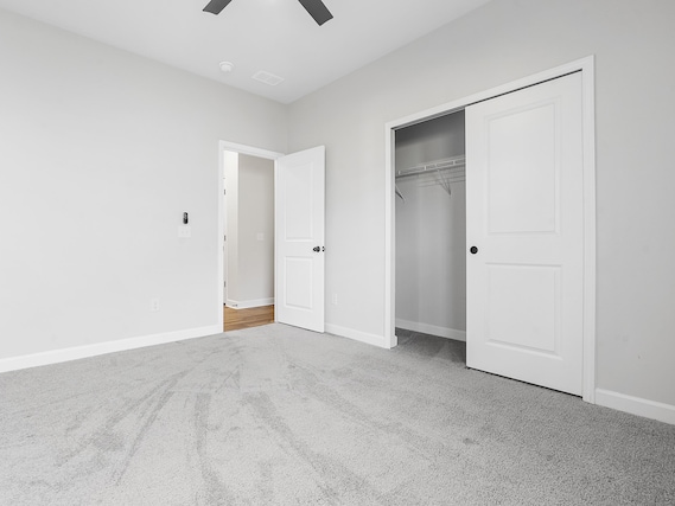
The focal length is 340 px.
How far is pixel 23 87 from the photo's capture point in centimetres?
266

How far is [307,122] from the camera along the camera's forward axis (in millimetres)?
4230

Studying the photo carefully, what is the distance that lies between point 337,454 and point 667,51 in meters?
2.76

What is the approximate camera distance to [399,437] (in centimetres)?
173

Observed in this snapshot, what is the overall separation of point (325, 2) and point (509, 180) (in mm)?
1931

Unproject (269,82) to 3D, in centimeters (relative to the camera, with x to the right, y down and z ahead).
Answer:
(-77, -194, 389)

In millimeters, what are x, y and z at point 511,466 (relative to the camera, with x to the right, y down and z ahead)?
(753, 926, 1528)

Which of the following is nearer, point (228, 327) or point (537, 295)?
point (537, 295)

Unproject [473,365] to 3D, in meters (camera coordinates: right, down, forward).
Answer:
(1.08, 0.89, 2.78)

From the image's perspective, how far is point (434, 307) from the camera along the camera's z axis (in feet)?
12.8

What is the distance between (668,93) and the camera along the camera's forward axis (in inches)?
77.6

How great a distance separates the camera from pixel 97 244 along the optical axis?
303cm

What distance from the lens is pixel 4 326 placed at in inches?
102

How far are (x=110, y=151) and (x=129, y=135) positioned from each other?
0.24 meters

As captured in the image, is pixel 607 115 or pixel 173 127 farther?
pixel 173 127

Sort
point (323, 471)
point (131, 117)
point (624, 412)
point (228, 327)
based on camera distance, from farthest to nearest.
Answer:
point (228, 327), point (131, 117), point (624, 412), point (323, 471)

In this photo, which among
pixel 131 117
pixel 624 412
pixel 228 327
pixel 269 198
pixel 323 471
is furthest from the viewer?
pixel 269 198

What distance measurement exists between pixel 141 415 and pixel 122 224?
1.96 metres

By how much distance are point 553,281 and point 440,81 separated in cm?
184

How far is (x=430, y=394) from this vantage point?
7.50 feet

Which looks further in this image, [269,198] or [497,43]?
[269,198]

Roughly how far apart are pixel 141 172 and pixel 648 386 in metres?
4.18

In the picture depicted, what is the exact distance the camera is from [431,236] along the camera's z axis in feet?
12.9
